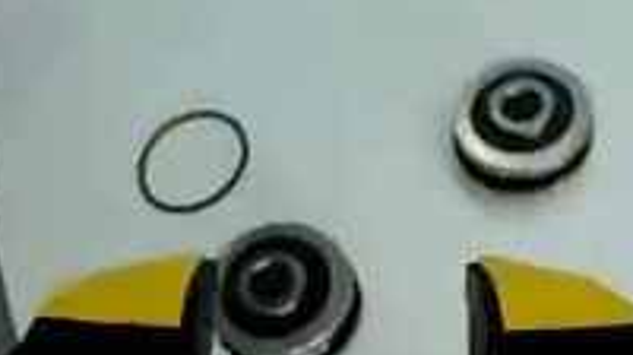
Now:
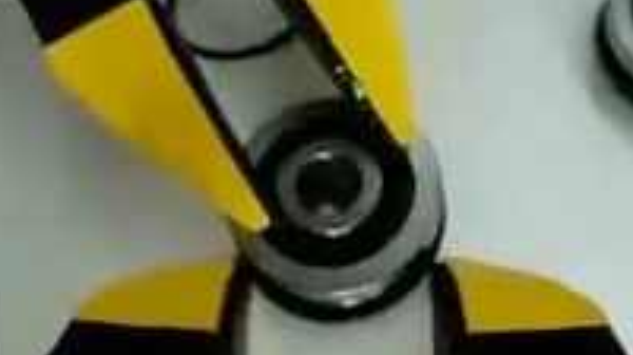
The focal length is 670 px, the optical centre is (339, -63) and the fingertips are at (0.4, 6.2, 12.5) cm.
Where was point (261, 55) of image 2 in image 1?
[214, 203]
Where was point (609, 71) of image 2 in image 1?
[463, 164]
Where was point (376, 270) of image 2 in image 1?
[312, 336]
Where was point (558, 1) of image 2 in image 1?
[423, 118]
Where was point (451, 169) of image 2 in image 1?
[356, 257]
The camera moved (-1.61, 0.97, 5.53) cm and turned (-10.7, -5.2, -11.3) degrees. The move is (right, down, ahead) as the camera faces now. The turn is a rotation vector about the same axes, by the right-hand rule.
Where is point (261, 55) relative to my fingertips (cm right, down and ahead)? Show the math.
In image 1: (214, 203)
Lens distortion: too large to triangulate
Estimated depth ≈ 16.4 cm
Right of the camera = (x - centre x) × depth / focal length = (261 - 339) × 16.4 / 670 = -1.9 cm
Down from the camera = (y - centre y) × depth / focal length = (55 - (-63)) × 16.4 / 670 = 2.9 cm
Offset = (right, down, depth) - fingertips = (-1.9, 2.9, 16.4) - (0.4, 6.2, 12.5) = (-2.3, -3.3, 3.9) cm
Would closing now pinch that exact spot? no
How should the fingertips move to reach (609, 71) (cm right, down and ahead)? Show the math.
In image 1: (463, 164)
Lens distortion: too large to triangulate
Estimated depth ≈ 13.6 cm
Right of the camera ≈ 5.9 cm
Down from the camera ≈ 2.9 cm
Offset = (right, down, depth) - fingertips = (5.9, 2.9, 13.6) - (0.4, 6.2, 12.5) = (5.5, -3.3, 1.1) cm
Would closing now pinch that exact spot? no
